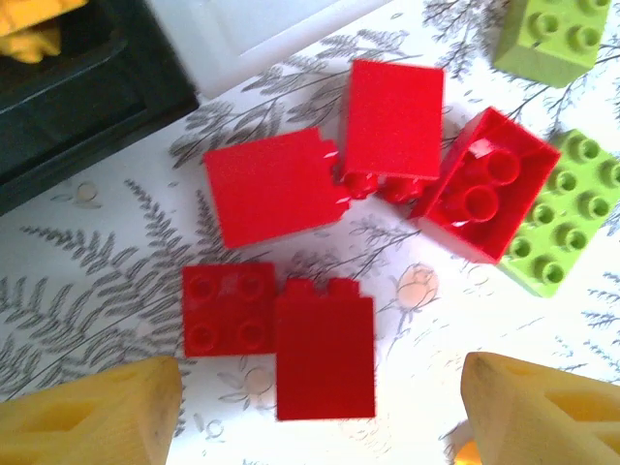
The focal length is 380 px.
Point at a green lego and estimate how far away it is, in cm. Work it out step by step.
Pixel: (549, 41)
Edges: (505, 23), (598, 47)
Apparent size = √((598 - 505)² + (47 - 23)²) = 96 px
Physical size ≈ 3.5 cm
Depth = focal length · physical size / apparent size = 380 · 3.5 / 96 = 13.9 cm
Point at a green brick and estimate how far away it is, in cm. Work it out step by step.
Pixel: (579, 194)
Edges: (533, 291), (597, 144)
Apparent size = √((597 - 533)² + (291 - 144)²) = 160 px
Physical size ≈ 6.2 cm
Depth = focal length · physical size / apparent size = 380 · 6.2 / 160 = 14.7 cm
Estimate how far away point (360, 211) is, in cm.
15.3
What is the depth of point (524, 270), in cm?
14.5
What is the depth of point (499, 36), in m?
0.161
